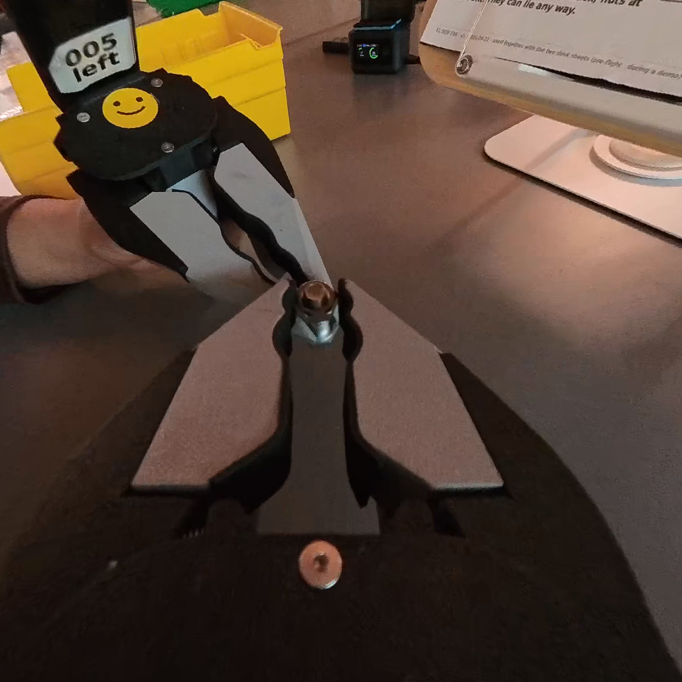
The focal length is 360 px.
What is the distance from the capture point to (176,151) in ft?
0.528

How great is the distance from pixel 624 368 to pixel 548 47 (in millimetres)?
198

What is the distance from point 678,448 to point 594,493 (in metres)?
0.047

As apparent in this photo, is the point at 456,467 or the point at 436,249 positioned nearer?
the point at 456,467

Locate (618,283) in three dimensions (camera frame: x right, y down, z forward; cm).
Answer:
(17.6, -3.8, 24.0)

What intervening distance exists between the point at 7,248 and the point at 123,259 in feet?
0.364

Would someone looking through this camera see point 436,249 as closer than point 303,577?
No

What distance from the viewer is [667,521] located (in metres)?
0.167

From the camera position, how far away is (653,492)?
0.173m

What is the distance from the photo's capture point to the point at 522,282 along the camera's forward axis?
0.816 feet

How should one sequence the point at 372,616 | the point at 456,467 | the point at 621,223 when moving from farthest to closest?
the point at 621,223 → the point at 456,467 → the point at 372,616

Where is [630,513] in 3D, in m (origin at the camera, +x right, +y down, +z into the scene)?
(0.124, 0.073, 0.170)

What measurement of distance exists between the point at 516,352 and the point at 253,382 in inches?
7.15

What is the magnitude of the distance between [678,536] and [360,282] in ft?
0.665

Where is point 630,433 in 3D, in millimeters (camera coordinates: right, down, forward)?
(139, 44, 188)

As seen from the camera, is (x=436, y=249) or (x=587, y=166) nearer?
(x=436, y=249)

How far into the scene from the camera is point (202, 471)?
6.6cm

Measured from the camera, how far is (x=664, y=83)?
0.616 feet

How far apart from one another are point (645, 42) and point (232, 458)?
284 mm

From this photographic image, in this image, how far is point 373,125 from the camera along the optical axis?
40.3 centimetres

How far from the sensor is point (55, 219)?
249 mm

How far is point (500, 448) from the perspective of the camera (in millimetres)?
74

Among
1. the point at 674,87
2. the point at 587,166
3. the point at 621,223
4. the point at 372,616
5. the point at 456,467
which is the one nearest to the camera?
the point at 372,616
